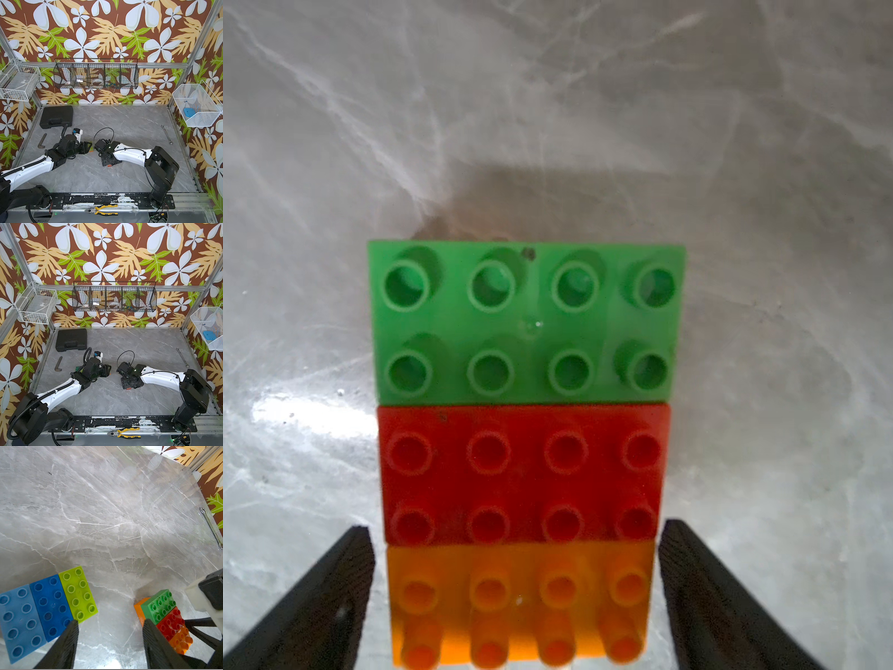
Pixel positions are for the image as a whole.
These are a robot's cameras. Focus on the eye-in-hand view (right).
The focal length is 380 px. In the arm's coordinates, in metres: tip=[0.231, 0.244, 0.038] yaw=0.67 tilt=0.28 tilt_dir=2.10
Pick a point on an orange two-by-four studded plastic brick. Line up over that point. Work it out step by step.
Orange two-by-four studded plastic brick: at (519, 604)
Going straight down, the gripper lands at: (508, 548)
Offset right in the image ≈ 0.003 m
Offset up in the image ≈ -0.006 m
Image right, in the arm's axes = (cos(yaw), sin(yaw)) = (cos(0.67), sin(0.67)) = (0.784, 0.621)
Image up, in the arm's axes = (-sin(yaw), cos(yaw)) = (-0.621, 0.784)
Move = offset right × image right + offset up × image up = 0.003 × (0.784, 0.621) + (-0.006) × (-0.621, 0.784) = (0.006, -0.003) m
New position = tip + move = (0.231, 0.244) + (0.006, -0.003) = (0.237, 0.241) m
Length of the move = √(0.006² + (-0.003)²) = 0.007 m
Lined up before the move (within 0.02 m)? 0.007 < 0.02, so yes
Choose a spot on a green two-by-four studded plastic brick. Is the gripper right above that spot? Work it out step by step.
Green two-by-four studded plastic brick: at (527, 322)
Going straight down, the gripper lands at: (508, 548)
Offset right in the image ≈ 0.003 m
Offset up in the image ≈ 0.056 m
Image right, in the arm's axes = (cos(yaw), sin(yaw)) = (cos(0.67), sin(0.67)) = (0.784, 0.621)
Image up, in the arm's axes = (-sin(yaw), cos(yaw)) = (-0.621, 0.784)
Move = offset right × image right + offset up × image up = 0.003 × (0.784, 0.621) + 0.056 × (-0.621, 0.784) = (-0.032, 0.046) m
New position = tip + move = (0.231, 0.244) + (-0.032, 0.046) = (0.199, 0.290) m
Length of the move = √((-0.032)² + 0.046²) = 0.056 m
Lined up (within 0.02 m)? 0.056 ≥ 0.02, so no
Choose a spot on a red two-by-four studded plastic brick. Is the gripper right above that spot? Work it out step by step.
Red two-by-four studded plastic brick: at (522, 475)
Going straight down, the gripper lands at: (508, 548)
Offset right in the image ≈ 0.003 m
Offset up in the image ≈ 0.025 m
Image right, in the arm's axes = (cos(yaw), sin(yaw)) = (cos(0.67), sin(0.67)) = (0.784, 0.621)
Image up, in the arm's axes = (-sin(yaw), cos(yaw)) = (-0.621, 0.784)
Move = offset right × image right + offset up × image up = 0.003 × (0.784, 0.621) + 0.025 × (-0.621, 0.784) = (-0.013, 0.021) m
New position = tip + move = (0.231, 0.244) + (-0.013, 0.021) = (0.218, 0.265) m
Length of the move = √((-0.013)² + 0.021²) = 0.025 m
Lined up (within 0.02 m)? 0.025 ≥ 0.02, so no
